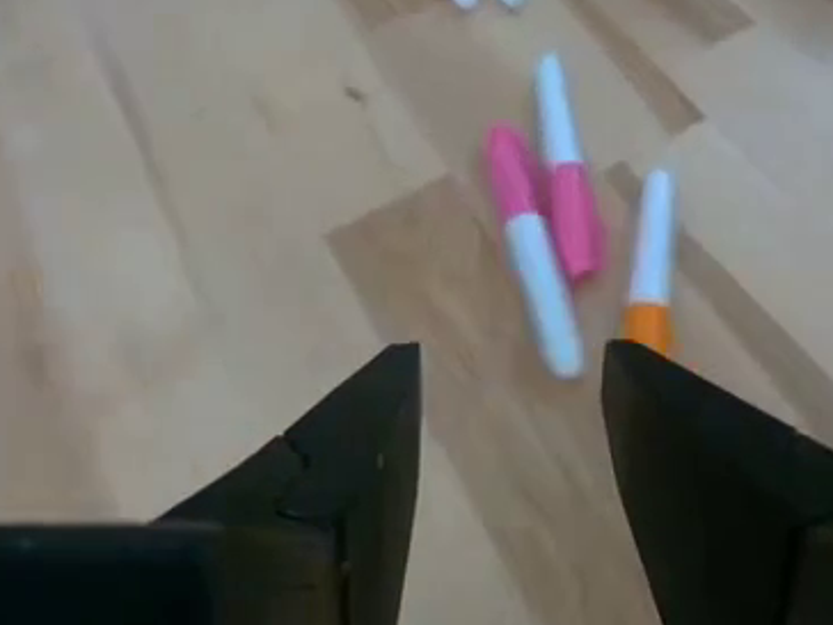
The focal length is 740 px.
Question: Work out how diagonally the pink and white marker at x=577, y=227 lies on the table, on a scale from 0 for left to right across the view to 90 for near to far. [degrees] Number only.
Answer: 84

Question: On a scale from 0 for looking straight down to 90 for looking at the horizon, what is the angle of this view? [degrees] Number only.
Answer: 25

